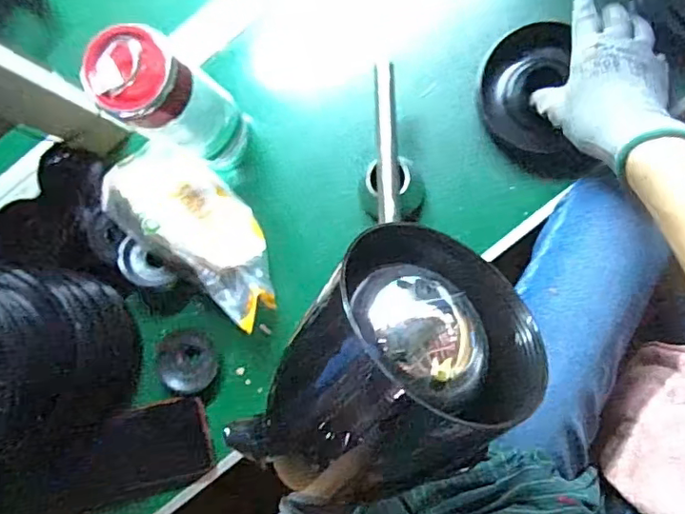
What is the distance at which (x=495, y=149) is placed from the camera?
1.726ft

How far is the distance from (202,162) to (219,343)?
0.176 m

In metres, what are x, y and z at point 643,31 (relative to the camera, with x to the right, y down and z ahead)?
(0.254, -0.190, 0.450)

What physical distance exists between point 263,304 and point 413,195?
0.175 meters

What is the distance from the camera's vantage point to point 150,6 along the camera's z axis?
0.688 meters

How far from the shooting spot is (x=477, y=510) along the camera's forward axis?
1.408ft

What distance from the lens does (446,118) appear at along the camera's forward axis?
532 millimetres

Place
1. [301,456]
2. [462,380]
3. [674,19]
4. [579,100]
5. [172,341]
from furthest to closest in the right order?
[172,341] > [674,19] > [579,100] > [301,456] > [462,380]

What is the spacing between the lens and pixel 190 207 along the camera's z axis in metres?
0.529

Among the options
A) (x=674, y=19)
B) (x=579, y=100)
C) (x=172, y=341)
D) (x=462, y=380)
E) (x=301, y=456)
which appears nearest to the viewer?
(x=462, y=380)

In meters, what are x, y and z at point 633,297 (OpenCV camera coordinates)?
(0.243, 0.034, 0.444)

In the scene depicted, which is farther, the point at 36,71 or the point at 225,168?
the point at 225,168

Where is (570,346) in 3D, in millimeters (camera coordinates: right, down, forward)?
(186, 74, 437)

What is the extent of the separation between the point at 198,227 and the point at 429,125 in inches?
9.31

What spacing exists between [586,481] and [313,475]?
26.3 cm

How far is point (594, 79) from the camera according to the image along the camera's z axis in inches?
16.21

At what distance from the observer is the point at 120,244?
0.552m

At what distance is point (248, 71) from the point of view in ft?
1.987

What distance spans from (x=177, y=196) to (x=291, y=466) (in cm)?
27.8

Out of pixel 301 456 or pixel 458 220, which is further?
pixel 458 220

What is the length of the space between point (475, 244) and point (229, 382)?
273 mm

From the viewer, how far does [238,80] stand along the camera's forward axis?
1.969 ft

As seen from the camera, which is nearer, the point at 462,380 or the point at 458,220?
the point at 462,380
